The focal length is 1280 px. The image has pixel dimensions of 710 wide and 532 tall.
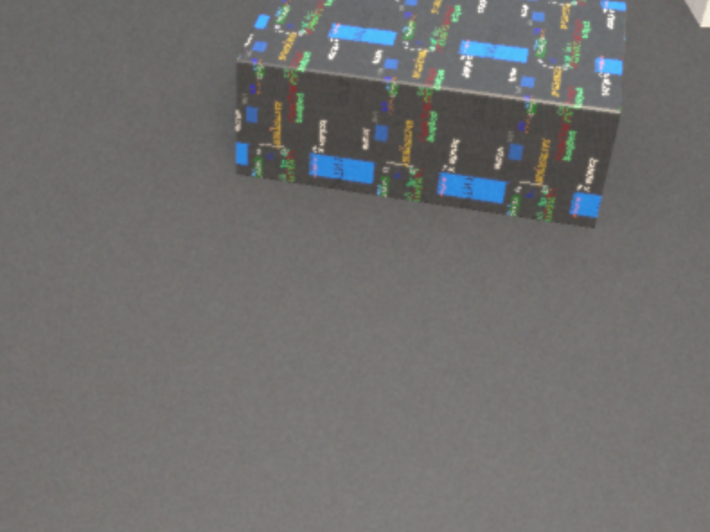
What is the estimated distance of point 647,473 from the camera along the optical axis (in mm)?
476

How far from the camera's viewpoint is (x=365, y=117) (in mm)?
573

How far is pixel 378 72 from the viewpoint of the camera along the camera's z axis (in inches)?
22.20

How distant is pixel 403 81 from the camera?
55.9 centimetres

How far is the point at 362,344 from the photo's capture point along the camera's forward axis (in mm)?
520

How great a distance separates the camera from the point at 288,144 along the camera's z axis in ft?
1.934

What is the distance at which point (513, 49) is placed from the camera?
58.5cm

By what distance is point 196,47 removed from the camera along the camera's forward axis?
69.6 centimetres

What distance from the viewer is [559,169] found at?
0.572 metres
